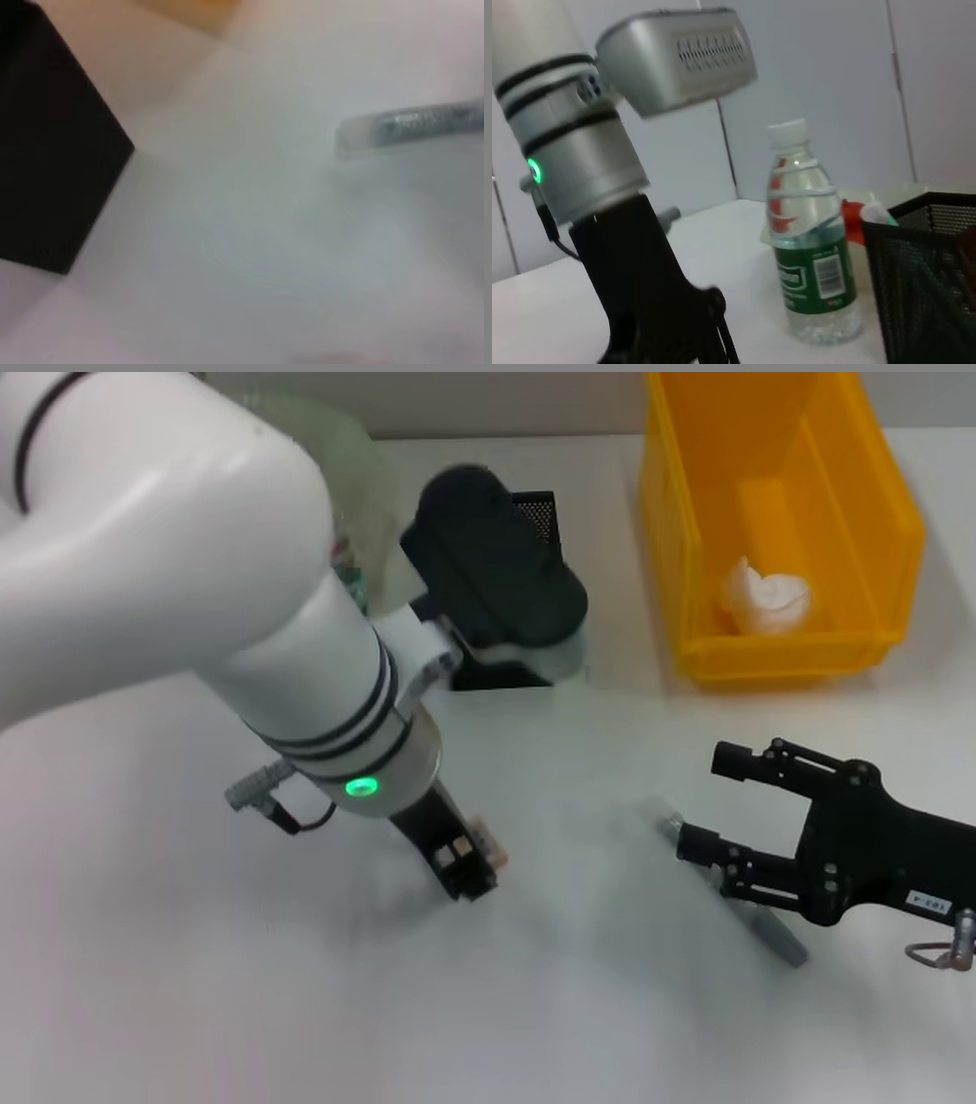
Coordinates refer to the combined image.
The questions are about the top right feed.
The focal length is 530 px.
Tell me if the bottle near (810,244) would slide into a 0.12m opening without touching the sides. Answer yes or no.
yes

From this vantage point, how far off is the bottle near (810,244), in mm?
412mm

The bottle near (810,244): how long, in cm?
17.7cm

